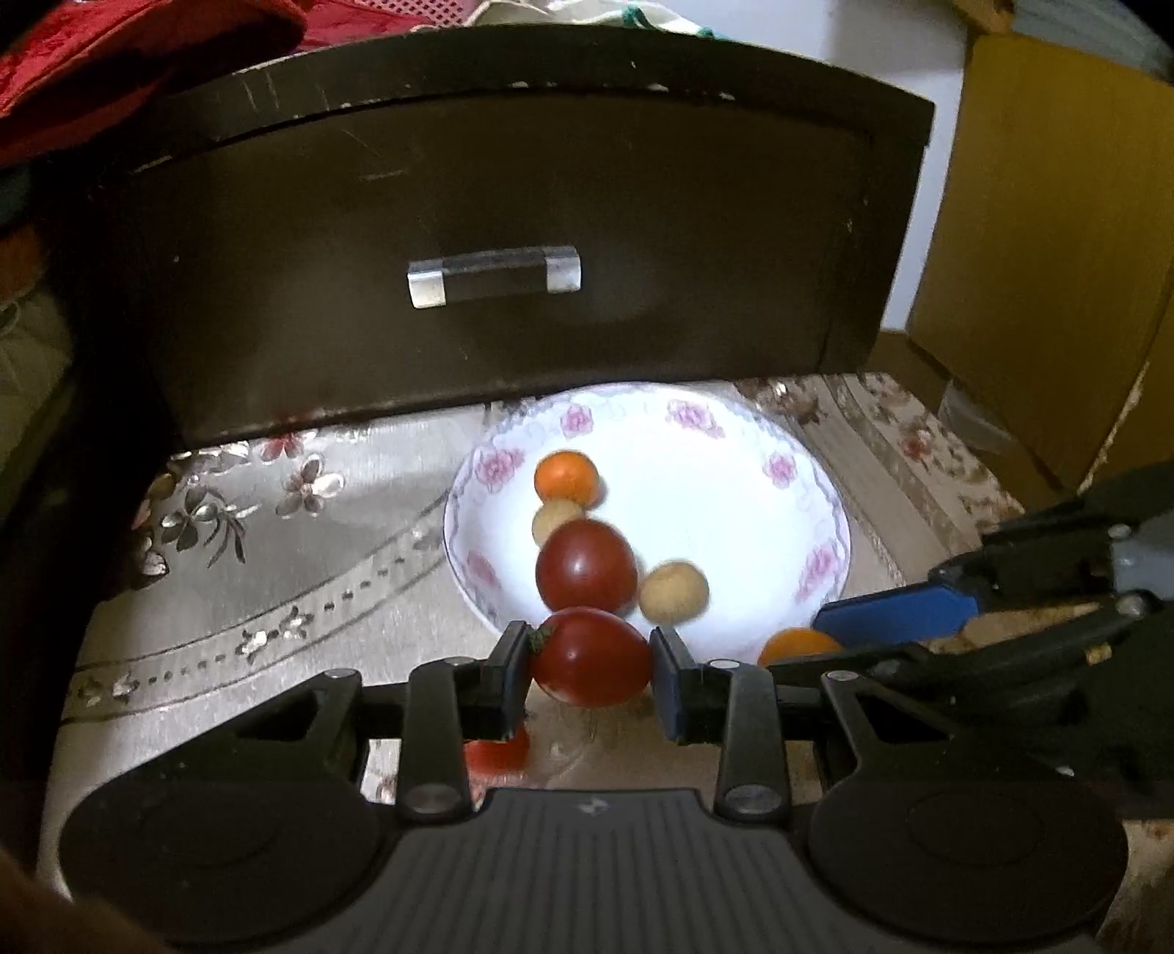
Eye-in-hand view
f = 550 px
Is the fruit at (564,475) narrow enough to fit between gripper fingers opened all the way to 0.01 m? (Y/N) N
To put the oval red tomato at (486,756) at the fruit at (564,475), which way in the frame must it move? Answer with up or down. up
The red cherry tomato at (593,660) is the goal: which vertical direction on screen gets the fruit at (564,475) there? down
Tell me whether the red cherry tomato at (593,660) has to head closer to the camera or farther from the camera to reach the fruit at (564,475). farther
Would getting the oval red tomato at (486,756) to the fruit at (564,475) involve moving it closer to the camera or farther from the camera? farther
